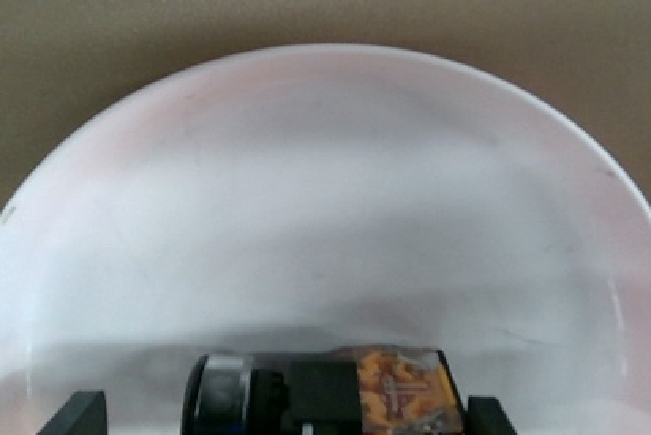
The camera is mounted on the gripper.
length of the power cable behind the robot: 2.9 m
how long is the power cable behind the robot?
2.9 m
Where is the point at (331, 201) vertically relative to where my hand is pointing, in the wrist camera image? A rough figure will do. Use a full sentence.
To bring the jaws onto the point at (331, 201) vertically in the wrist view, the gripper should travel 2 inches up.
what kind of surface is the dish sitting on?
a plain brownish surface
Left or right of the claw is the point at (331, 201)? Use a full sentence.
Horizontally, the point at (331, 201) is offset from the gripper to the right.
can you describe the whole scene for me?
a large, shiny round dish, mostly white with a faint pink tint, fills most of the view against a plain brown background. at the bottom there's an object with black parts and a see-through section showing orange shapes, with dark gripper tips on either side. the rest of the dish looks empty apart from some soft shadows and faint marks.
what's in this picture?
a big round whitish dish seen from above, with a black and orange object and dark gripper tips at the bottom edge.
